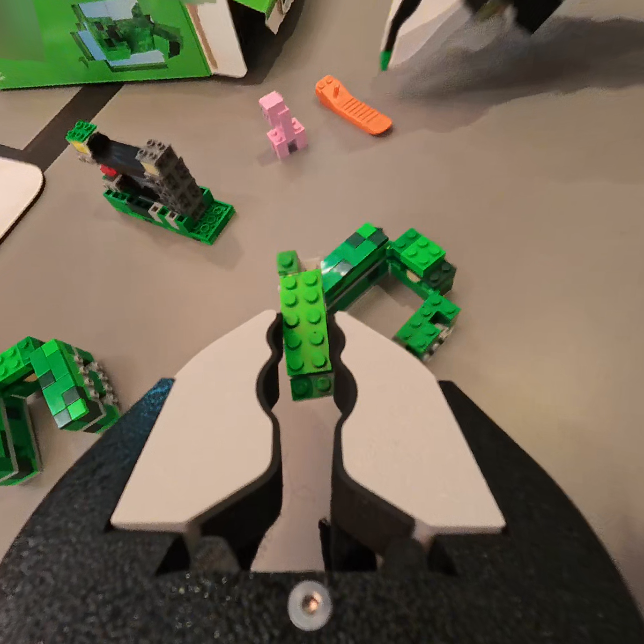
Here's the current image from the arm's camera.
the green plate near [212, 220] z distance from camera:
25.9 centimetres
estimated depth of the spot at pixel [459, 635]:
4.5 centimetres
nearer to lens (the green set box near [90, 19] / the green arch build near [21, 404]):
the green arch build
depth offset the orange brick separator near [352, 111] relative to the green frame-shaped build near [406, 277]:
7.5 centimetres
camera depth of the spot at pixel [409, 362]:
10.2 centimetres
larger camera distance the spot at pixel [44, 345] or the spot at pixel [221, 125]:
the spot at pixel [221, 125]
